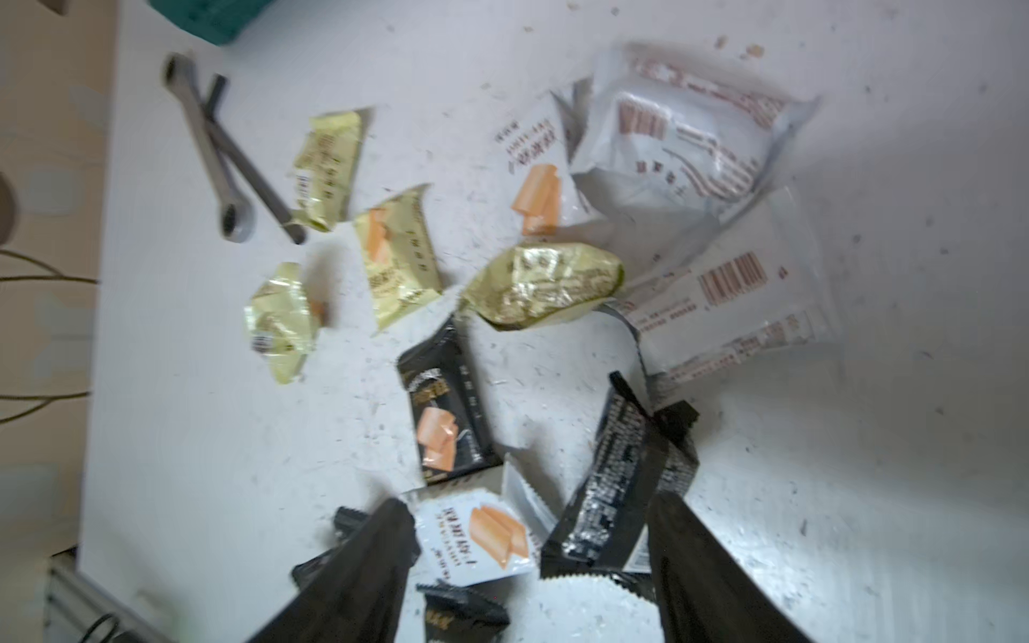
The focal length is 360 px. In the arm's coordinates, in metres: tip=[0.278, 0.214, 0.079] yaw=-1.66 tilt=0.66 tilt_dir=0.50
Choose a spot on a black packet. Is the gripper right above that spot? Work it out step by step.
Black packet: at (623, 478)
Where the gripper would land: (592, 443)
Offset right in the image: about 0.018 m
Offset up in the image: about -0.003 m
Image right, in the arm's axes = (cos(yaw), sin(yaw)) = (cos(-1.66), sin(-1.66)) = (-0.089, -0.996)
Image up, in the arm's axes = (-sin(yaw), cos(yaw)) = (0.996, -0.089)
Move = offset right * image right + offset up * image up = 0.018 * (-0.089, -0.996) + (-0.003) * (0.996, -0.089) = (-0.005, -0.018) m
New position = tip + move = (0.278, 0.214) + (-0.005, -0.018) = (0.273, 0.196) m
Distance to move = sqrt((-0.005)^2 + (-0.018)^2) = 0.019 m
Lined up (within 0.02 m)? 0.019 < 0.02, so yes
